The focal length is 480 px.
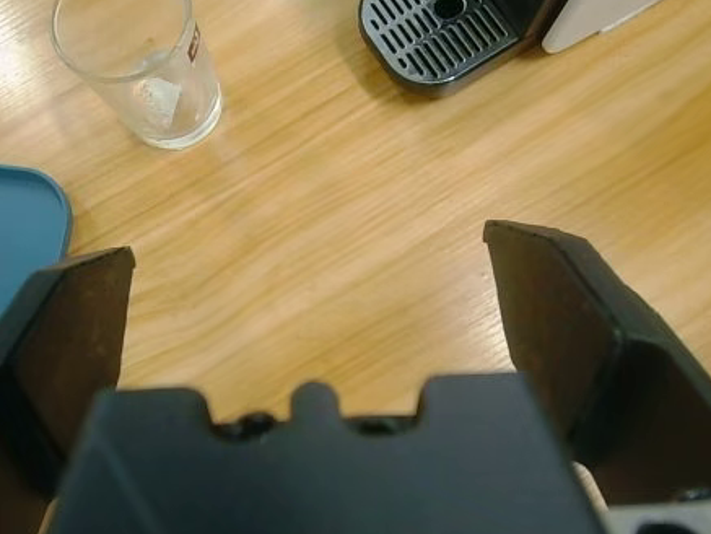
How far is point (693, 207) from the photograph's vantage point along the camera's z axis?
0.32m

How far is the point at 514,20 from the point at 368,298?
18.4 cm

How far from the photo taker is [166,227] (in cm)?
29.8

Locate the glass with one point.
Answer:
[140,48]

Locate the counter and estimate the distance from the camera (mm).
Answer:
(316, 173), 309 mm

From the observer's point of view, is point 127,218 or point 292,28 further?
point 292,28

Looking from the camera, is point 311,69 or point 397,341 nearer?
point 397,341

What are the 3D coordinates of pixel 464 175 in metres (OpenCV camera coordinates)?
(0.068, -0.057, 0.313)

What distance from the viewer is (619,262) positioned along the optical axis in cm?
30.6

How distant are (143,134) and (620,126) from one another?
0.30m

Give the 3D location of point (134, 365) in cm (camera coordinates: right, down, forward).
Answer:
(-13.4, 6.0, 28.1)

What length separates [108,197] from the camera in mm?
300

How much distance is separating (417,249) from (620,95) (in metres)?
0.17

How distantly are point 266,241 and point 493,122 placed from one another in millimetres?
163

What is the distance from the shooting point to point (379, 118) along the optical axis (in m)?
0.32

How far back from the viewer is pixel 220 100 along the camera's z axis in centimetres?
30.5

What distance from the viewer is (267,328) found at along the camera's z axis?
11.37 inches

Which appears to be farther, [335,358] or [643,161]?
[643,161]

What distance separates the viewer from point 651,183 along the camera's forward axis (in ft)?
1.04
